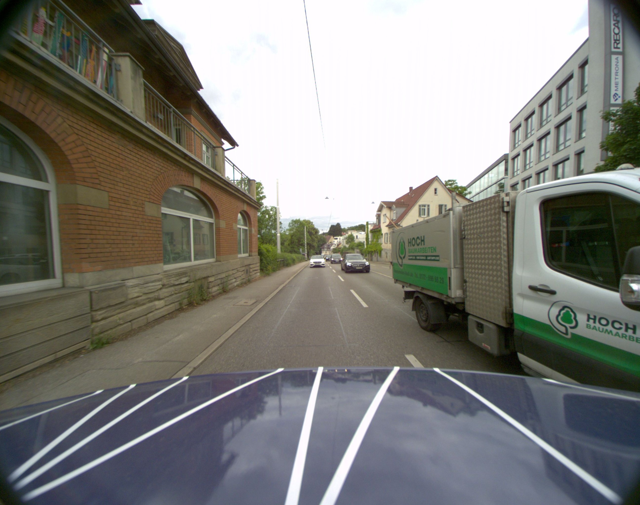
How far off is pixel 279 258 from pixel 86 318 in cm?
1806

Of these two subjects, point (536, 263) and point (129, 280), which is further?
point (129, 280)

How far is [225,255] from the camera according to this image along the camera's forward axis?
29.7 ft

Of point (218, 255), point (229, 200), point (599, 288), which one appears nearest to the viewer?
point (599, 288)

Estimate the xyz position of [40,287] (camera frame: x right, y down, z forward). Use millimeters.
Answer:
(-4259, 498, 3411)

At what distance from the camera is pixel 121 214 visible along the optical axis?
433 centimetres

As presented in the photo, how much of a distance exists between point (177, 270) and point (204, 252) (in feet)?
5.32

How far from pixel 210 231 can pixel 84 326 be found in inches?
209

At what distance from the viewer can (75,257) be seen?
138 inches

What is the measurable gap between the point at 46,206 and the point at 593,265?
779 centimetres

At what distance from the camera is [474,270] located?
3.03 meters

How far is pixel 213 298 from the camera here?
25.8 feet

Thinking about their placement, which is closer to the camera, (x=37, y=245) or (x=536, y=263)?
(x=536, y=263)

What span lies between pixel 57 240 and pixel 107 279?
35.9 inches

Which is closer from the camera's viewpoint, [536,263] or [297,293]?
[536,263]

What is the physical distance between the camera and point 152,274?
201 inches

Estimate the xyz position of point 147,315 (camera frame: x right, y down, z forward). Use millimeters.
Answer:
(-3740, 1311, 4839)

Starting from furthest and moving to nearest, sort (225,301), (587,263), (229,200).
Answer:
1. (229,200)
2. (225,301)
3. (587,263)

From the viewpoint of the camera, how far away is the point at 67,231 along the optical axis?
343 cm

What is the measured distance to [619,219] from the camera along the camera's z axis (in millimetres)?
2317

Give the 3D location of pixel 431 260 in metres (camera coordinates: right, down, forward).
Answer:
(1.88, 0.09, 3.84)

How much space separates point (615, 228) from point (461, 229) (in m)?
1.30

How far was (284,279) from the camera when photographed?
14.4 m
